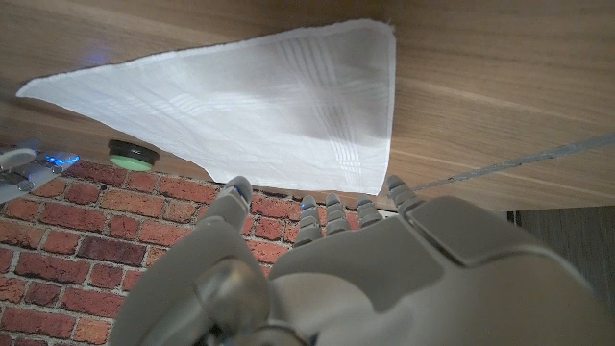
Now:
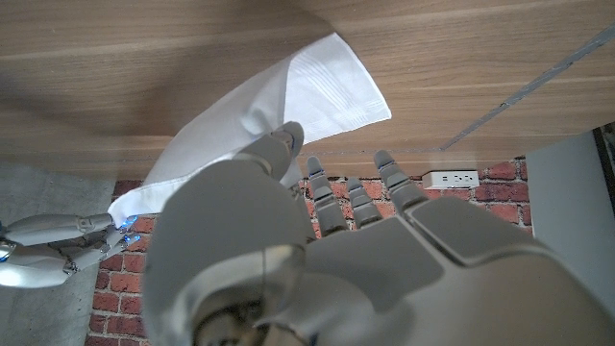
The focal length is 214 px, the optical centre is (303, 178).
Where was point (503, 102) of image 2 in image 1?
[451, 176]
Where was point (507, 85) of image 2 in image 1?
[459, 165]
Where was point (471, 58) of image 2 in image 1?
[431, 134]
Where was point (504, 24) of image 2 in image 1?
[472, 113]
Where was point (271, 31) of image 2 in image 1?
[165, 25]
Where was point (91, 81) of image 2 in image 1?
out of view
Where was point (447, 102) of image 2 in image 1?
[399, 164]
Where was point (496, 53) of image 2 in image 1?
[456, 137]
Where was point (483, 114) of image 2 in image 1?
[431, 181]
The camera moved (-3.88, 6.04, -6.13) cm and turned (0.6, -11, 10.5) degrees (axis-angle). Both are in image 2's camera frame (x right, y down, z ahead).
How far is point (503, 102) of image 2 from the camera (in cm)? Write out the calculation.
In image 1: (451, 176)
Lens distortion: small, but non-square pixels can throw off triangulation
Depth by eye: about 31.1 cm
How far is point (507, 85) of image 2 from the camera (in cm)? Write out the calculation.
In image 1: (459, 165)
Lens distortion: small, but non-square pixels can throw off triangulation
Depth by eye: about 27.3 cm
